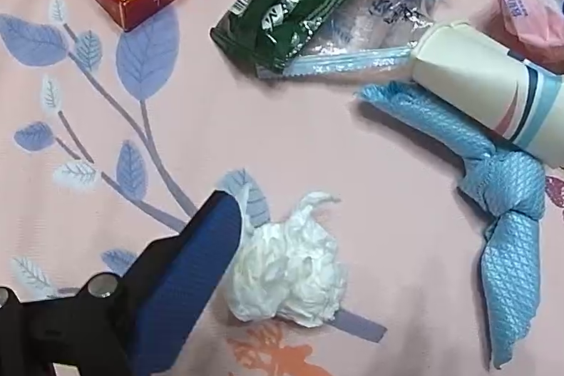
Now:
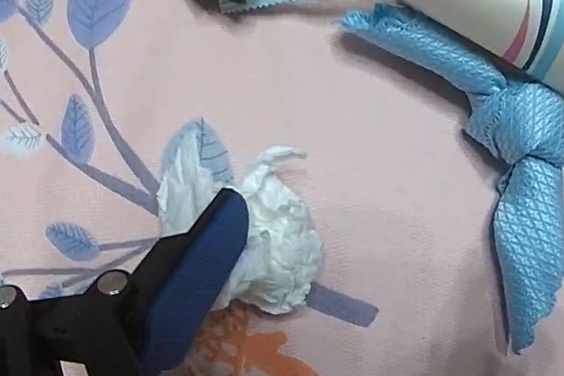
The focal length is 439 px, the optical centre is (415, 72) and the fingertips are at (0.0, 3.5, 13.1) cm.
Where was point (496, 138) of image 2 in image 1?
[485, 195]
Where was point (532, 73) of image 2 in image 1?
[518, 143]
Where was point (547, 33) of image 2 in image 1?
[531, 112]
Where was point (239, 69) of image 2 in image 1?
[274, 128]
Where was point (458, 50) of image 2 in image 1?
[458, 122]
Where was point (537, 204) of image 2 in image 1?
[517, 249]
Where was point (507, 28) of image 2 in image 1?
[498, 107]
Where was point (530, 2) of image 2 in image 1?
[519, 87]
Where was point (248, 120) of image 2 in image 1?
[284, 171]
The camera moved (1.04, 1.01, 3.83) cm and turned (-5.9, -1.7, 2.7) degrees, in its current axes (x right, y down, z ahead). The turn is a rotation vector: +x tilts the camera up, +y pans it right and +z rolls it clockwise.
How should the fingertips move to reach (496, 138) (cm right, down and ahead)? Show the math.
Match in image 1: (485, 195)
Lens distortion: small
Without the rotation = (485, 195) rotated by (5.9, 1.7, -2.7) degrees = (501, 144)
Parallax in y = 144 − 138 = 6 px, too small to triangulate
Depth ≈ 16.6 cm
Right of the camera = (x − centre x) × depth ÷ focal length = (496 − 415) × 16.6 ÷ 439 = 3.1 cm
Down from the camera = (y − centre y) × depth ÷ focal length = (138 − 72) × 16.6 ÷ 439 = 2.5 cm
Offset = (right, down, depth) − fingertips = (3.1, 2.5, 16.6) − (0.0, 3.5, 13.1) = (3.1, -1.0, 3.5) cm
Is that point where the fingertips would close? no
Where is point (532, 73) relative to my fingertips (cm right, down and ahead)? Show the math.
Match in image 1: (518, 143)
Lens distortion: too large to triangulate
Depth ≈ 16.7 cm
Right of the camera ≈ 4.6 cm
Down from the camera ≈ 0.1 cm
Offset = (right, down, depth) − fingertips = (4.6, 0.1, 16.7) − (0.0, 3.5, 13.1) = (4.6, -3.4, 3.6) cm
Is that point where the fingertips would close? no
